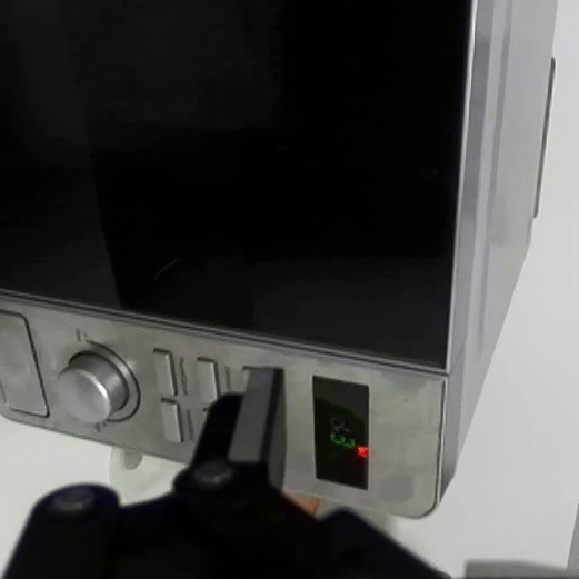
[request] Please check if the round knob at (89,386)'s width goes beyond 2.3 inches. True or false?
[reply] False
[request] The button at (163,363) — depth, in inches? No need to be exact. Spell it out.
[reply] Thirteen inches
